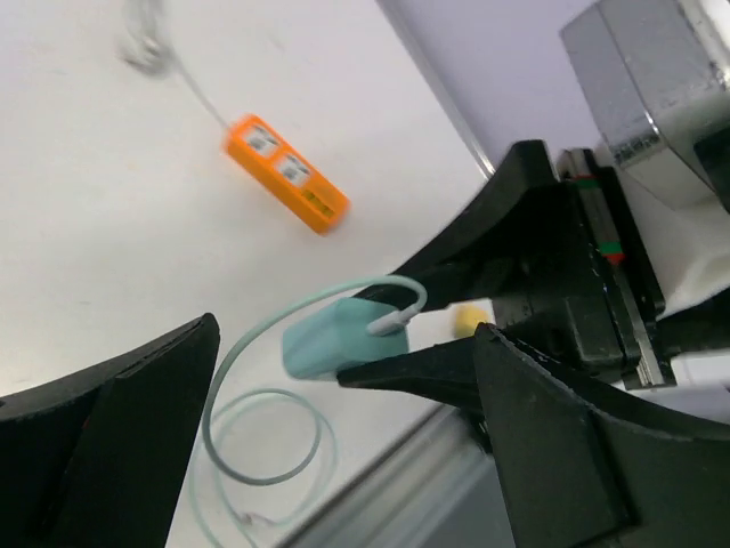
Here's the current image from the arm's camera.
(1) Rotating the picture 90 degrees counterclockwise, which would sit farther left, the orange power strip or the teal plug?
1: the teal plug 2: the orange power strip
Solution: 2: the orange power strip
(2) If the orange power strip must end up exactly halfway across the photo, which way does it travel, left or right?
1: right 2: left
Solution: 1: right
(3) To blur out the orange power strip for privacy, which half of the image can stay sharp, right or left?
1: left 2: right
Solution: 2: right
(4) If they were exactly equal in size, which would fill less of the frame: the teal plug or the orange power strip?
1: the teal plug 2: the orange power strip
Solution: 2: the orange power strip
